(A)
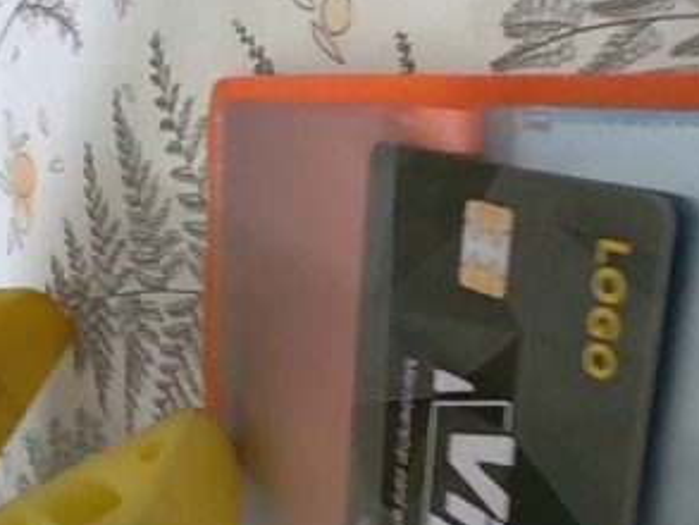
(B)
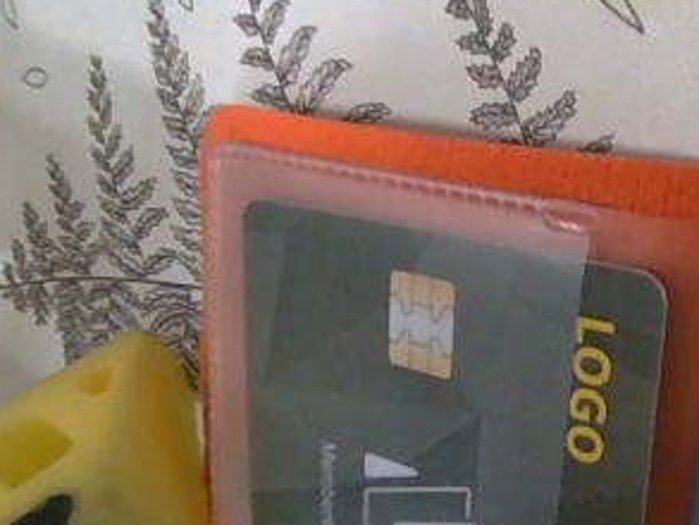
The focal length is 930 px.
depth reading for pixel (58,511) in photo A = 15cm
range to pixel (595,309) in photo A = 10cm
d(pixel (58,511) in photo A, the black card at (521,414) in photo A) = 8cm
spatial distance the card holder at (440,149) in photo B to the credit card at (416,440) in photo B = 4cm
